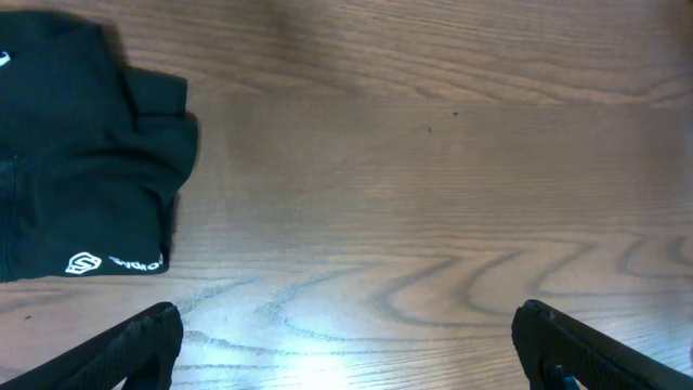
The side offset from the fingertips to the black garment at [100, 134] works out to 196 millimeters to the left.
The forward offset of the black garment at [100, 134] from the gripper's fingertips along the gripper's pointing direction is 196 millimeters.
